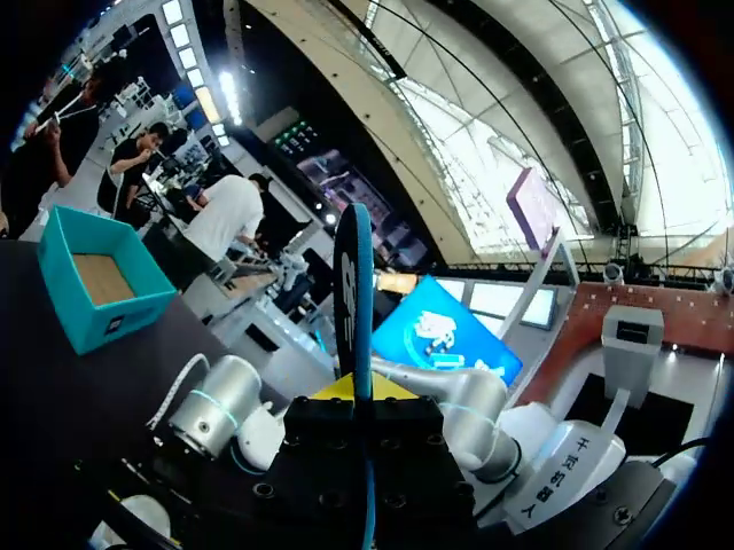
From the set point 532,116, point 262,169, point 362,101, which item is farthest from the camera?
point 262,169

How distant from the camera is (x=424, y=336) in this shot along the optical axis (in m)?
1.59

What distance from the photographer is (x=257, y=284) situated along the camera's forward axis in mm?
3836

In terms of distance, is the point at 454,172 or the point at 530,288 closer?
the point at 530,288

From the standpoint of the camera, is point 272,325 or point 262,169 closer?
point 272,325

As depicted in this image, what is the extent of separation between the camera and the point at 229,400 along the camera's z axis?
305 millimetres

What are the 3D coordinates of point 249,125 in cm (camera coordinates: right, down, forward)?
(-348.3, -467.5, 561.6)

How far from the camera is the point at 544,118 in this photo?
8.992 feet

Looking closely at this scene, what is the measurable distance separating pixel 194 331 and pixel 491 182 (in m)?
5.98

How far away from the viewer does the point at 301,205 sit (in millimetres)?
6778

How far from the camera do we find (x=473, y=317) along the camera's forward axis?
161.3cm

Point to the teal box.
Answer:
[98,292]

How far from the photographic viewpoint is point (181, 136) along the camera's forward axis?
135.04 inches

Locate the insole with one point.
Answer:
[361, 288]

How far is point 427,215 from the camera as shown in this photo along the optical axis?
688.7 cm

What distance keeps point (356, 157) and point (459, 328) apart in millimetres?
6751

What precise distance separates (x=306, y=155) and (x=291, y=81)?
2.53 meters

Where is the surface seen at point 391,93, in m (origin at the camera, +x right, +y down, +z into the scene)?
(0.745, -5.234, 5.283)

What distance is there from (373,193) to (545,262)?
6.03 m
